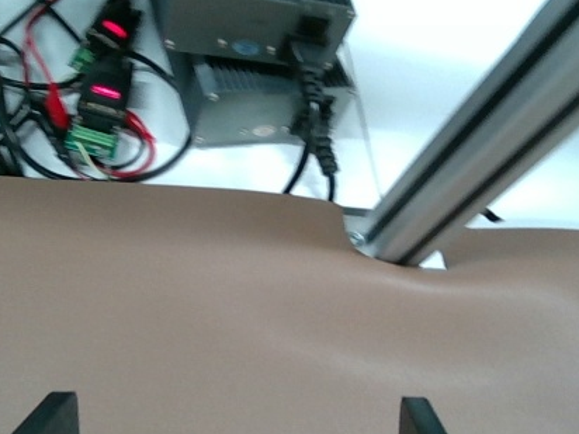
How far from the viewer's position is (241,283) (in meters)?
0.34

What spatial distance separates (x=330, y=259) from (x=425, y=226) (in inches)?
2.69

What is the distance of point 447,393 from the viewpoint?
1.145 ft

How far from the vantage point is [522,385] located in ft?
1.22

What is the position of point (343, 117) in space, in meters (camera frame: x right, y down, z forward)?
(0.047, -0.087, 0.475)

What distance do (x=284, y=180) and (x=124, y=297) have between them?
0.16 meters

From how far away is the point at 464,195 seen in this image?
307 millimetres

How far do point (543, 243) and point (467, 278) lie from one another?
9.5cm

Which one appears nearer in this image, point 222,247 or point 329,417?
point 329,417

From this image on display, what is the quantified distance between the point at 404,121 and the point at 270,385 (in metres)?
0.28

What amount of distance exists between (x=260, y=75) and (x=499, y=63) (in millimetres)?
177

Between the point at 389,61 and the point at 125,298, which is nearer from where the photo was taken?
the point at 125,298

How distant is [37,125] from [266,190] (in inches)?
6.54

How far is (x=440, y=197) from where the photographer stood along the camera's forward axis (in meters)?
0.31

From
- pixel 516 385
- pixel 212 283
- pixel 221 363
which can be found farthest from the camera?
pixel 516 385

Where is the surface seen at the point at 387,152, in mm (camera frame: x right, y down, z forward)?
(83, -55, 468)

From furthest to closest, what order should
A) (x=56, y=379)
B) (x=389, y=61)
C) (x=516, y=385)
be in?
(x=389, y=61) → (x=516, y=385) → (x=56, y=379)

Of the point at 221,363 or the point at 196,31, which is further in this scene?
the point at 196,31

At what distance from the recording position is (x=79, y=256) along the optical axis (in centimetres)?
31.8

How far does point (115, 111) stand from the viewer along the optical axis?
0.37 metres

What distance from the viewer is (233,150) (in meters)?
0.42

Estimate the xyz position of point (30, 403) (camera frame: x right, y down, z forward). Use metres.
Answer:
(-0.131, 0.094, 0.269)

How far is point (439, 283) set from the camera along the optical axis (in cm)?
39.3
